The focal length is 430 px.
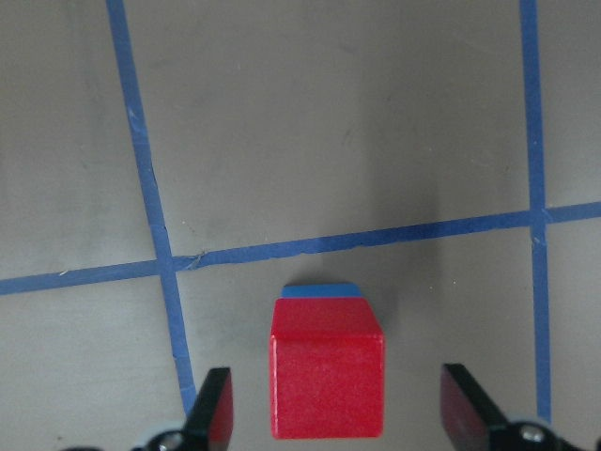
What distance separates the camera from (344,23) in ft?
0.826

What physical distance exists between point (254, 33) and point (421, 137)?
116 millimetres

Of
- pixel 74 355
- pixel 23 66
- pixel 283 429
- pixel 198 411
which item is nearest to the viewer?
pixel 198 411

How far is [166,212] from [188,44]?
0.329 ft

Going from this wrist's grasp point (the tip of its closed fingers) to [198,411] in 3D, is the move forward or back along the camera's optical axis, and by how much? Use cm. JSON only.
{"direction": "back", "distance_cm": 4.0}

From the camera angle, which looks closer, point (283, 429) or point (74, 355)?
point (283, 429)

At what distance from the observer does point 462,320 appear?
283 millimetres

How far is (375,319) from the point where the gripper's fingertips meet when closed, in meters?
0.052

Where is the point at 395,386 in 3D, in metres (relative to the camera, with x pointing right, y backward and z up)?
(0.060, -0.290, -0.110)

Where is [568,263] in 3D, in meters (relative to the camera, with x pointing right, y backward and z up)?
(0.169, -0.278, -0.026)

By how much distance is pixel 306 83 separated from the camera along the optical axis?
257mm

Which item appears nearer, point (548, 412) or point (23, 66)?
point (23, 66)

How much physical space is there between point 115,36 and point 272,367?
20.6 cm

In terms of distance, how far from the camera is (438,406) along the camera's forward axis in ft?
0.395

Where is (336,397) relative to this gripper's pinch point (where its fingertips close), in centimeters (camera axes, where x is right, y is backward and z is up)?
(0.2, -2.8, -1.6)

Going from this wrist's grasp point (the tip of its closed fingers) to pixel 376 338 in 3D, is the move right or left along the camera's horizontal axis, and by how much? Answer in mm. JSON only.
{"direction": "right", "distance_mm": 19}

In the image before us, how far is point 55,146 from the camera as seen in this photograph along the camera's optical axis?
0.854ft

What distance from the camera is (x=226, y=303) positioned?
0.279m

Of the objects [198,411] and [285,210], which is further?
[285,210]

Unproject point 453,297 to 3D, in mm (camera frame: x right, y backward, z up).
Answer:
(95, -280, -48)

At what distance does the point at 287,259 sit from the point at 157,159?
0.330ft

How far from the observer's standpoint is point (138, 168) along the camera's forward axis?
0.263m

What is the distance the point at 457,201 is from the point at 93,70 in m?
0.232

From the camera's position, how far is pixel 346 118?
0.261 meters

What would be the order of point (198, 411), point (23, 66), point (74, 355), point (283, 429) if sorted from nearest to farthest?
1. point (198, 411)
2. point (283, 429)
3. point (23, 66)
4. point (74, 355)

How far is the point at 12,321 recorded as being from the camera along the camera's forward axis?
0.911 feet

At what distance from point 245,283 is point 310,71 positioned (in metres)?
0.136
